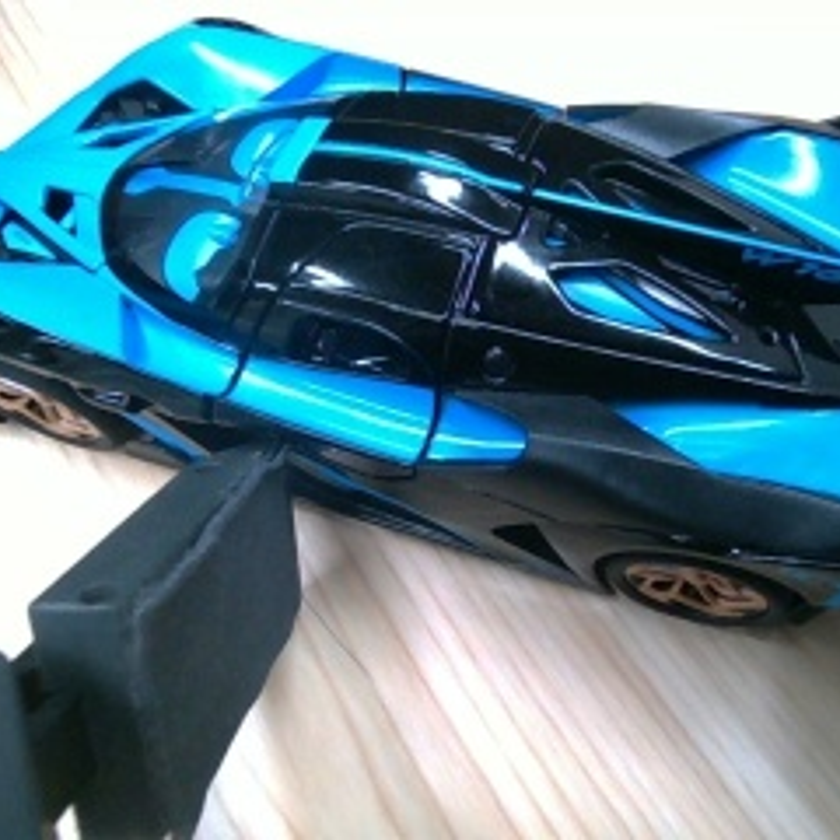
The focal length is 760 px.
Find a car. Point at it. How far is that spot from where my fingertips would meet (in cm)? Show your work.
Where the fingertips would meet: at (591, 463), depth ~ 11.2 cm
Car: at (642, 344), depth ~ 7.8 cm
Ahead = object depth - fingertip depth = 7.8 - 11.2 = -3.4 cm
Right of the fingertips ~ 0.3 cm
Down from the fingertips ~ -1.4 cm
Total distance = sqrt(ahead**2 + right**2 + down**2) = sqrt((-3.4)**2 + 0.3**2 + (-1.4)**2) = 3.7 cm
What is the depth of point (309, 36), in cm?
16.0
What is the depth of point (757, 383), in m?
0.077
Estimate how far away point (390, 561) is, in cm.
10.9
